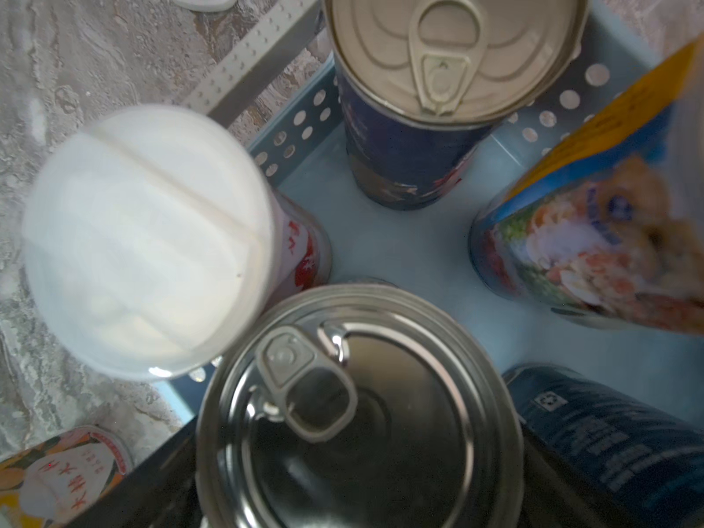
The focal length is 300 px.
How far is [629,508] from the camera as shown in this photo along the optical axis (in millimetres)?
84

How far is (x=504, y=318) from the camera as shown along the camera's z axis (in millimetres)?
184

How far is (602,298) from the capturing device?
3.27 inches

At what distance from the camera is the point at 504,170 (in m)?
0.19

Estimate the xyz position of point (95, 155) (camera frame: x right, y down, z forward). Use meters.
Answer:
(-0.066, -0.026, 0.077)

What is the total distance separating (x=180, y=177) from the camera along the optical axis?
0.256 ft

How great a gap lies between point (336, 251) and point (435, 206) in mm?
69

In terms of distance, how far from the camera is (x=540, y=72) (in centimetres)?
8.2

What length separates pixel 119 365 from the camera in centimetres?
7.8

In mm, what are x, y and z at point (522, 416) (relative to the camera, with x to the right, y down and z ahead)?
(85, 70, 145)

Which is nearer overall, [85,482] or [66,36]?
[85,482]

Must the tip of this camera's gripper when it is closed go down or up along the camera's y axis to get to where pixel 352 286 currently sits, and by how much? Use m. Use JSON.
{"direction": "up", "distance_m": 0.044}

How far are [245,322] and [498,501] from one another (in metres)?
0.07

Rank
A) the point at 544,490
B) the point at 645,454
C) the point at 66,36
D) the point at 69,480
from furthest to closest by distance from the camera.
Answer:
the point at 66,36
the point at 69,480
the point at 645,454
the point at 544,490

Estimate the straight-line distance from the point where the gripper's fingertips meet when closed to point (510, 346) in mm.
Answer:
130

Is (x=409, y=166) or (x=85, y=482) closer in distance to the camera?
(x=409, y=166)

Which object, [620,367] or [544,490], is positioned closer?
[544,490]

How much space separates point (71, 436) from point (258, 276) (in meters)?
0.22

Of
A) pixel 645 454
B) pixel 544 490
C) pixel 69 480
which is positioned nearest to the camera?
pixel 544 490

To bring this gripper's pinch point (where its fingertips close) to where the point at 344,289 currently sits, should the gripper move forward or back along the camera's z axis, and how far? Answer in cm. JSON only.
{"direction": "back", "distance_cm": 1.8}

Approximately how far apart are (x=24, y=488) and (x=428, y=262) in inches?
9.59

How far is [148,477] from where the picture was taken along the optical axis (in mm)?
63

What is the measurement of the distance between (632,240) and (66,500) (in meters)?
0.27

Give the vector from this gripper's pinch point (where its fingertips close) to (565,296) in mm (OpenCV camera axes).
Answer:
(71, -39, 5)

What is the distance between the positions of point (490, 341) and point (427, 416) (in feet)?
0.43

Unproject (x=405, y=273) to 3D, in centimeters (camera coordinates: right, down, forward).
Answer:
(3.4, 0.6, 18.9)

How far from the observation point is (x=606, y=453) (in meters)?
0.10
